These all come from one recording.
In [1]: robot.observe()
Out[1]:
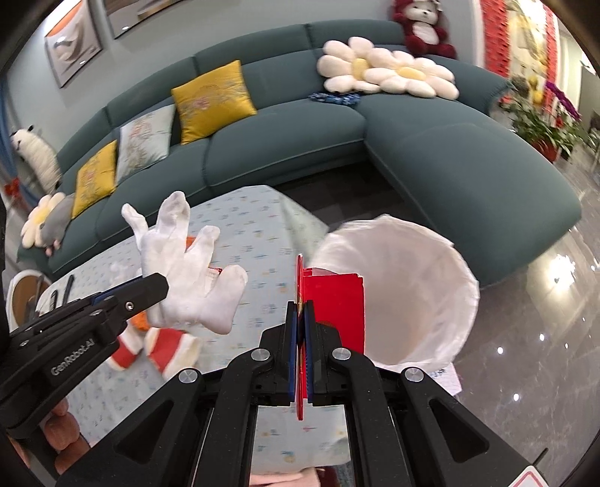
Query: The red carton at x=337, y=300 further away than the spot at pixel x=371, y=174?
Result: nope
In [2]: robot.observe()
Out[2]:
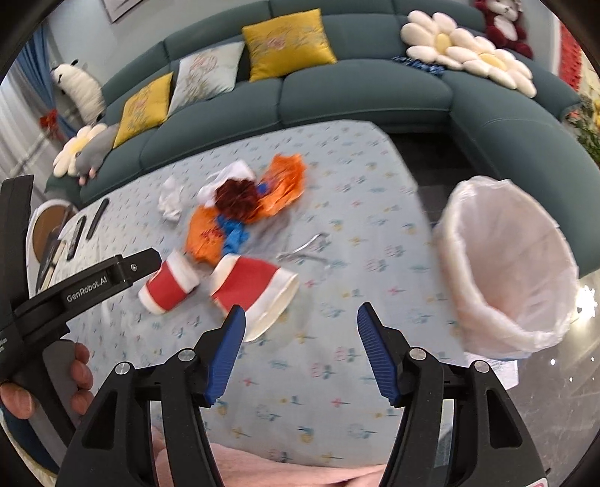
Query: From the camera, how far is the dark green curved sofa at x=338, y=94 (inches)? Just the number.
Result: 27.2
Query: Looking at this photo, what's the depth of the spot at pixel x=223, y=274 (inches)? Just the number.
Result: 10.0
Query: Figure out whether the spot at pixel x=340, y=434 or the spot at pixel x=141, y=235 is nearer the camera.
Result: spot at pixel x=340, y=434
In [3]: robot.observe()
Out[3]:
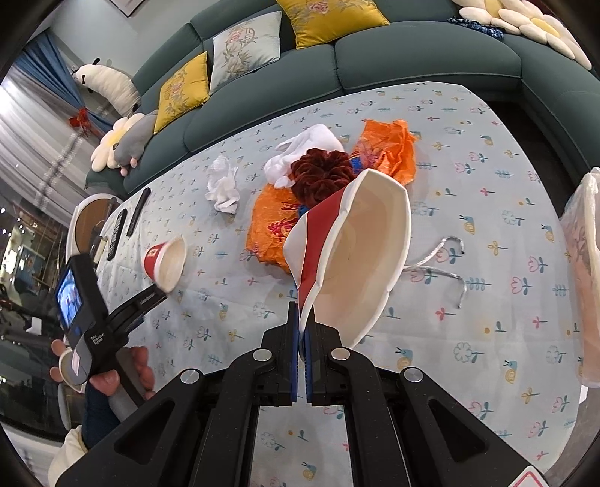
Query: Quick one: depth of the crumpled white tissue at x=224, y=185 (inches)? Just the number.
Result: 12.1
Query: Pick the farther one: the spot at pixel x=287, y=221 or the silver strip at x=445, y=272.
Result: spot at pixel x=287, y=221
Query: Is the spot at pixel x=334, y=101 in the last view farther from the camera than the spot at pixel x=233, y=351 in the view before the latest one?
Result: yep
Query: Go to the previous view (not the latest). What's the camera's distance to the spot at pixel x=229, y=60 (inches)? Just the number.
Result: 32.9
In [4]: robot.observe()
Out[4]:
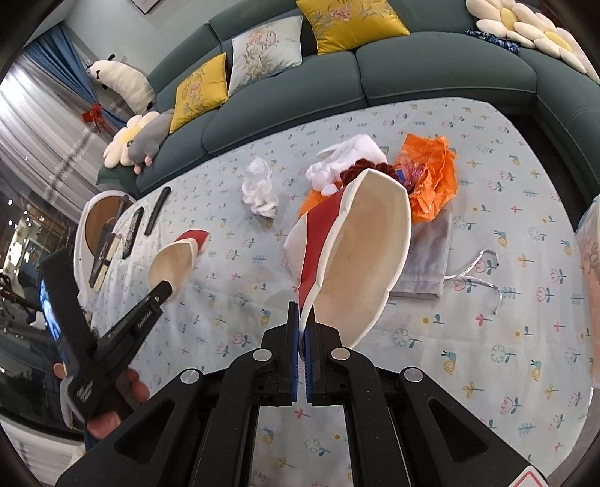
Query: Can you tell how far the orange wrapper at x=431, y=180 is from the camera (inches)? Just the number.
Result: 8.6
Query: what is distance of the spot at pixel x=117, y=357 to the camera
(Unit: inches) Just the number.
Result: 4.2
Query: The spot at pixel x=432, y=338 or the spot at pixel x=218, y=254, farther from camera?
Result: spot at pixel x=218, y=254
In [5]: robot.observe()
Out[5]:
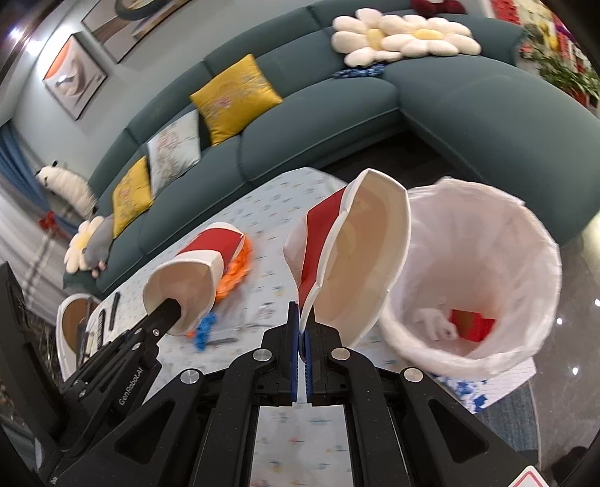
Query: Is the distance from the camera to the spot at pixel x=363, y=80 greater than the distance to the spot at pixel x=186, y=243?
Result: yep
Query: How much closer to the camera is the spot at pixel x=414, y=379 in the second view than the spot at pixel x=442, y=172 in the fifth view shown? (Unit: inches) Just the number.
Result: 30.1
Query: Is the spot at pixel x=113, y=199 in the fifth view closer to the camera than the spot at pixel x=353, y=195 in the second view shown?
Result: nope
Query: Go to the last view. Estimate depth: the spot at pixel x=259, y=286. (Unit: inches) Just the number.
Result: 14.4
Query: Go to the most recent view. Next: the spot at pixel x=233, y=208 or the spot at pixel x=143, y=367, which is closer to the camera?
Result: spot at pixel x=143, y=367
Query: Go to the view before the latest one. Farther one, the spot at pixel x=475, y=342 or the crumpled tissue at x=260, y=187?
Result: crumpled tissue at x=260, y=187
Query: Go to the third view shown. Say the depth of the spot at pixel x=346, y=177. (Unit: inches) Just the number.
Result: 8.3
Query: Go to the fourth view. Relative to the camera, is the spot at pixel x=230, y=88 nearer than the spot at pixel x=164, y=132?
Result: yep
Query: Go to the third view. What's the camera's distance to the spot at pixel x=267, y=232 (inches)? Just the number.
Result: 9.1
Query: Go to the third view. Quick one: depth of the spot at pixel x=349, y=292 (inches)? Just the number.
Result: 5.6
